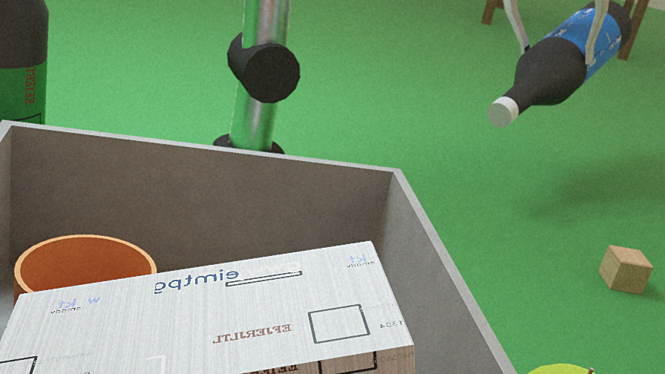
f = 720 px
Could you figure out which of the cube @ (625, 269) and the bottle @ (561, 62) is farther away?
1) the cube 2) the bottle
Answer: 2
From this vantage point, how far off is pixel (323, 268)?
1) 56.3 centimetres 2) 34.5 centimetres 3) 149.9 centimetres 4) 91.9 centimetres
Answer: 2
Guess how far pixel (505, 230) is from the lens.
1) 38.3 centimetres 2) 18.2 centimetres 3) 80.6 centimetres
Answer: 3
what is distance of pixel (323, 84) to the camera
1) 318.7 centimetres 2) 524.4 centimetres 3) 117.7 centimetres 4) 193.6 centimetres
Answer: 3
